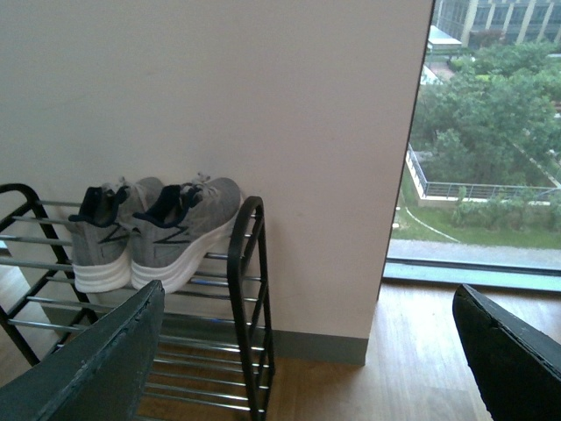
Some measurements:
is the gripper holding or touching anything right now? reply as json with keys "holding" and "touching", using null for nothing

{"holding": null, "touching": null}

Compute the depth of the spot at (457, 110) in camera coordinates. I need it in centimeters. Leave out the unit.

91.4

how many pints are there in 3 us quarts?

there are 6 us pints in 3 us quarts.

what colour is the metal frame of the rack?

black

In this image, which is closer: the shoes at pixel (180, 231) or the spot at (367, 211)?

shoes at pixel (180, 231)

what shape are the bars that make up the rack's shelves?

long, thin and straight

